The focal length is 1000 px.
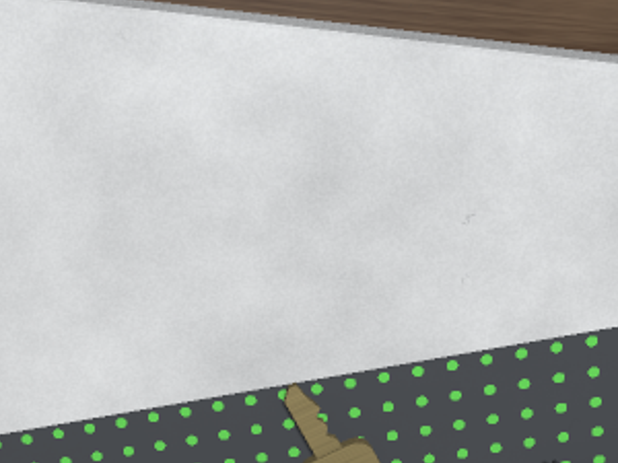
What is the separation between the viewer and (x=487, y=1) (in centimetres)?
99.6

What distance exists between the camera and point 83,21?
0.721ft

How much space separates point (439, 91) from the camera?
0.235 meters

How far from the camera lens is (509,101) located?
0.237m

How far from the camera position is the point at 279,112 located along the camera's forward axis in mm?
231
